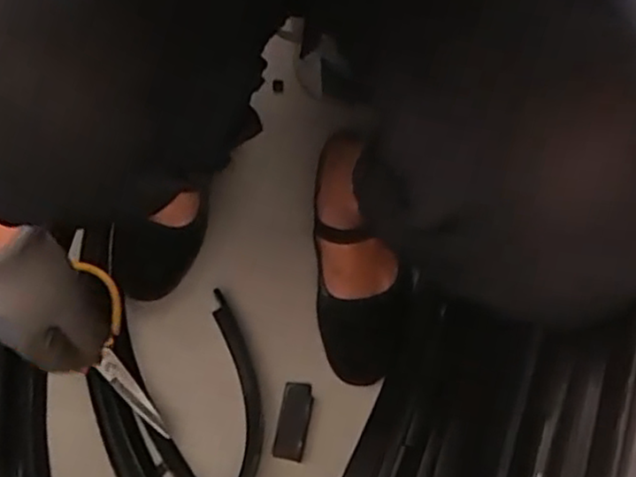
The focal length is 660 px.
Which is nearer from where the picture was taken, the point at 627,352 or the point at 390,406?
the point at 627,352

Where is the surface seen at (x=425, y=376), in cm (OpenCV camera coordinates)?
(10.5, 13.4, 64.7)

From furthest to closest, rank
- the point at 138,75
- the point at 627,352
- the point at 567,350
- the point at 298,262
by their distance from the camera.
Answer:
the point at 298,262, the point at 567,350, the point at 627,352, the point at 138,75

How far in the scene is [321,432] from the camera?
641mm

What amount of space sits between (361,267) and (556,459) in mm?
335

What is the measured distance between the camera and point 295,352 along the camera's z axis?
672 millimetres

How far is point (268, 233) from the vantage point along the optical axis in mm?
708

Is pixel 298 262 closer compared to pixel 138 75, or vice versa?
pixel 138 75

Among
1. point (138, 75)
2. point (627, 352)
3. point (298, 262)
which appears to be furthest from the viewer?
point (298, 262)

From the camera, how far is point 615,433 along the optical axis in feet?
0.988

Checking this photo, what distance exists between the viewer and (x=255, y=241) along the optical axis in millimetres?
707

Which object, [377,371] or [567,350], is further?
[377,371]

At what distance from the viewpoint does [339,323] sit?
2.232 feet

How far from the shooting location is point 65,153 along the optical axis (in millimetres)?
269

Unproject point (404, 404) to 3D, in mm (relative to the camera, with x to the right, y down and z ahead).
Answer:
(83, 160, 641)

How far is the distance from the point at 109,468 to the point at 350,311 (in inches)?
11.04

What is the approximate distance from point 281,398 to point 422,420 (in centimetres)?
13.8

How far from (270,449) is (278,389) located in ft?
0.187

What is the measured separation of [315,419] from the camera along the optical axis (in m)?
0.647

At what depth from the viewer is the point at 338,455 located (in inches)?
24.86

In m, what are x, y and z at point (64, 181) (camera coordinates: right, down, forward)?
(-0.106, -0.024, 0.276)

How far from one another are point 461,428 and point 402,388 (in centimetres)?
6.8

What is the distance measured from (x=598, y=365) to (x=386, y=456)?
33.0 centimetres
